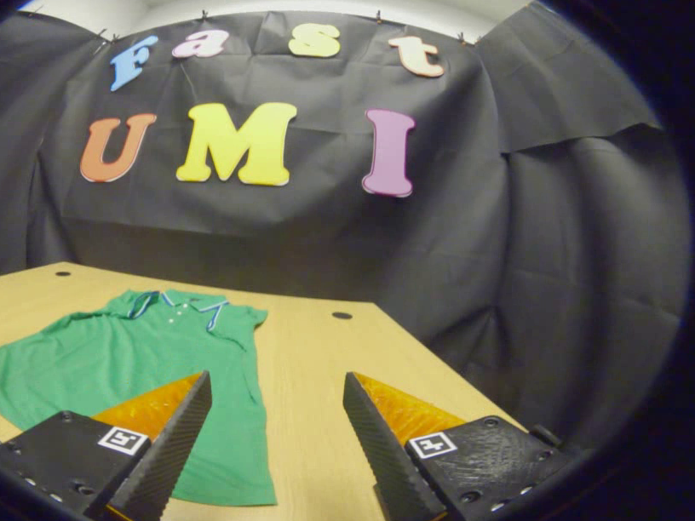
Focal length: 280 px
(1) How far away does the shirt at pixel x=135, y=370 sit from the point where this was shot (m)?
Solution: around 0.258 meters
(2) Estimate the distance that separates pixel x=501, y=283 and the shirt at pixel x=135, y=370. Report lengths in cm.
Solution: around 94.6 centimeters
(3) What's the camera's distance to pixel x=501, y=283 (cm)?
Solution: around 78.2 centimeters
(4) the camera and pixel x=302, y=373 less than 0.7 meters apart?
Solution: yes
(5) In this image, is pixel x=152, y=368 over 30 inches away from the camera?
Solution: no
